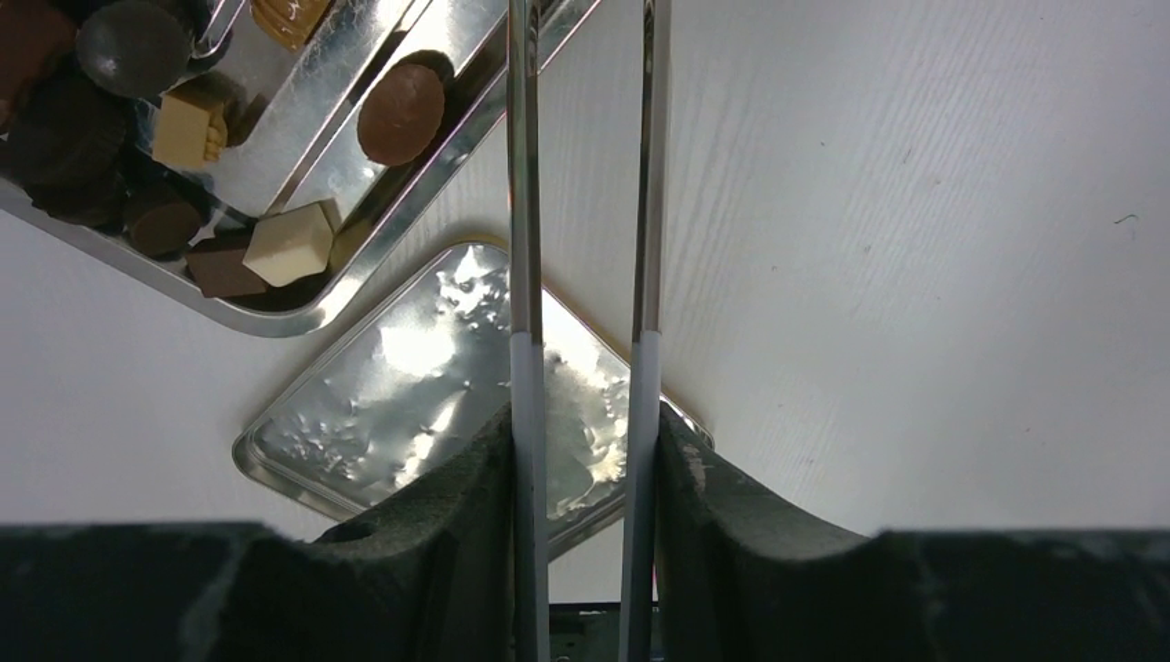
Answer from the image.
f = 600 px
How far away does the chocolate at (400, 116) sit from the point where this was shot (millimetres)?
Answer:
Somewhere near 202 millimetres.
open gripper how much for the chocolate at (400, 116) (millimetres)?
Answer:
It's about 25 millimetres across.
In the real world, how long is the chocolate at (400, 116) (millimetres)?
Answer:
Roughly 35 millimetres at its longest.
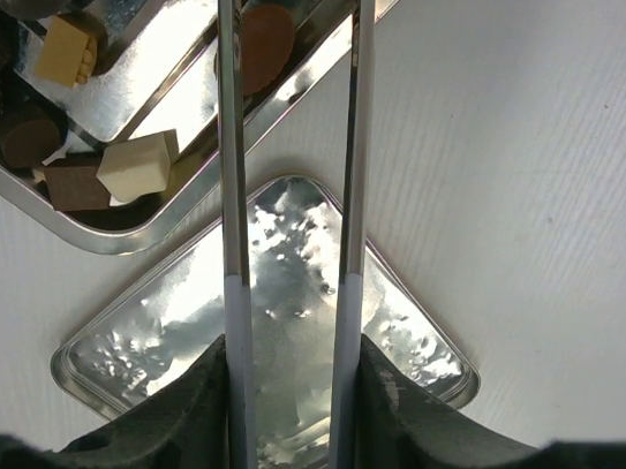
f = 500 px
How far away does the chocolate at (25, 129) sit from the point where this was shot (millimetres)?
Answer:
Somewhere near 197 millimetres.
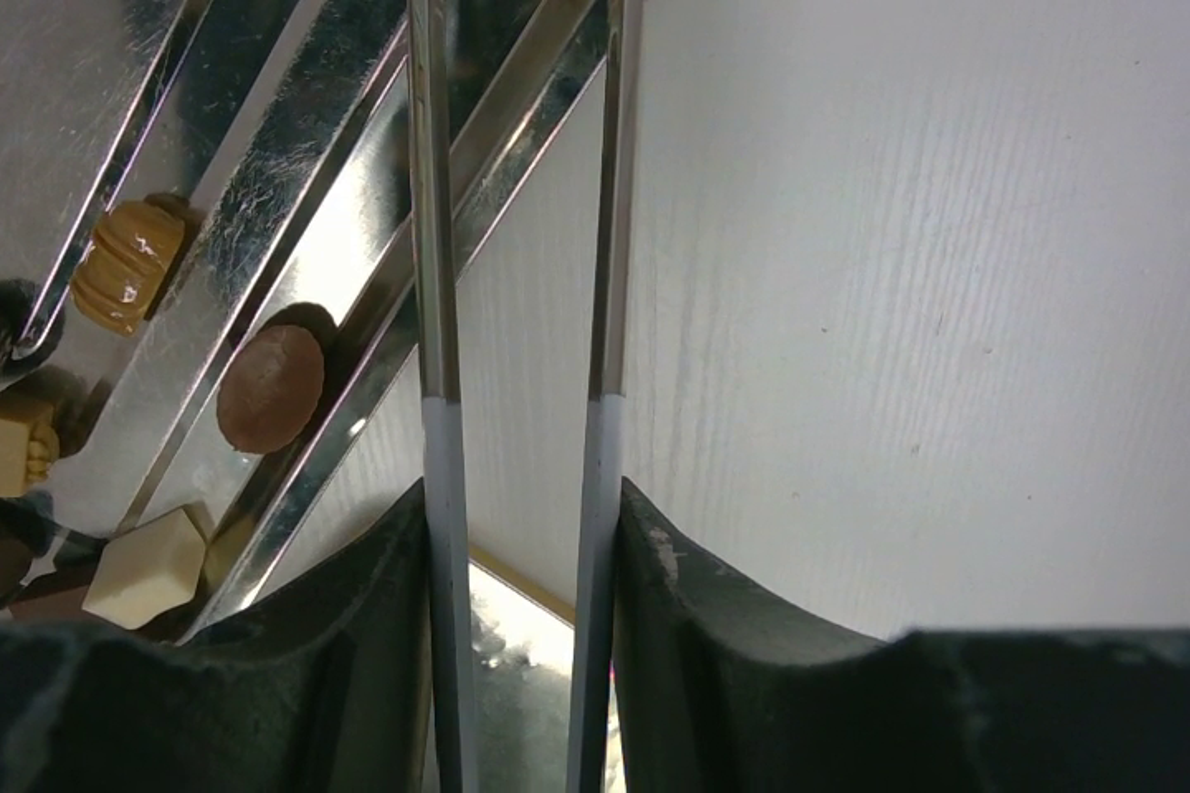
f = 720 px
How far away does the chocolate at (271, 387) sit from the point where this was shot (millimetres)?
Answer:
Somewhere near 185 millimetres.
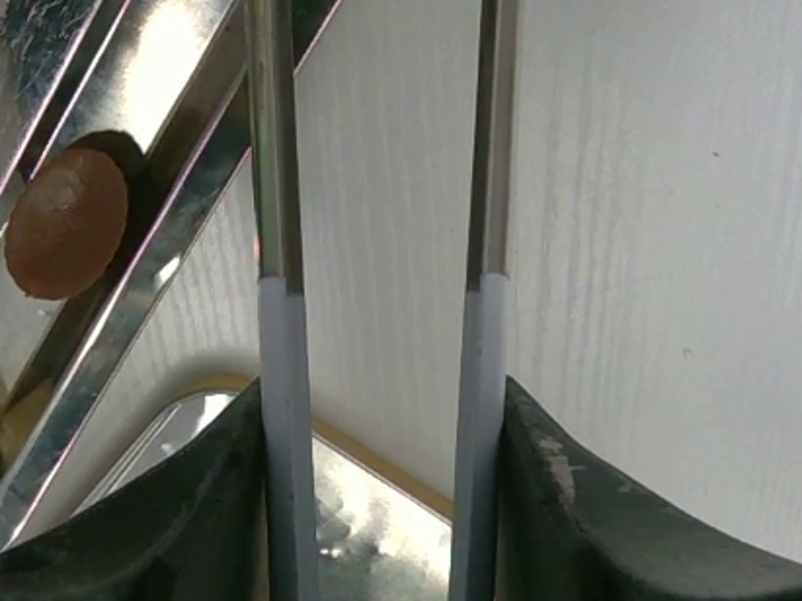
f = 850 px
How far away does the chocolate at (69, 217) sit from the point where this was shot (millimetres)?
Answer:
Somewhere near 189 millimetres.
